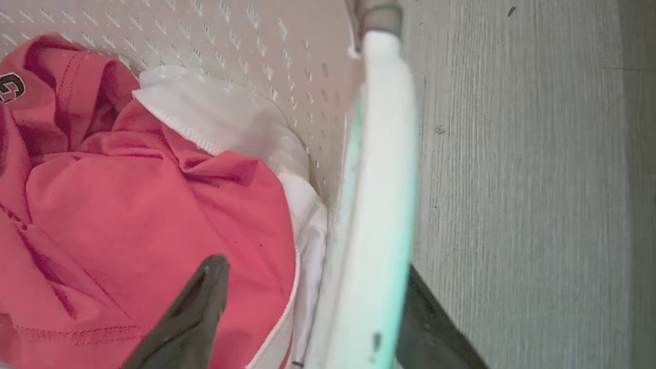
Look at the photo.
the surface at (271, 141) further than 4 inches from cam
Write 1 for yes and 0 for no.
1
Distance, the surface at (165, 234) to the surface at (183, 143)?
47 millimeters.
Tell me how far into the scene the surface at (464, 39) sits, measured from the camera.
255 millimeters.
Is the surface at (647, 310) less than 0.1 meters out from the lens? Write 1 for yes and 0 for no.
0
